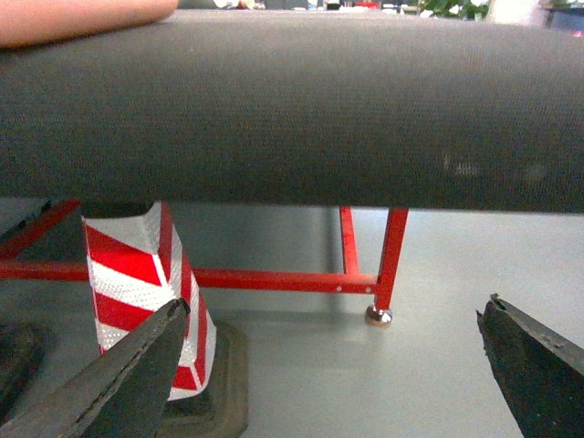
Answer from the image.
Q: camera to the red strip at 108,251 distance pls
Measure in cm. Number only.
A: 61.3
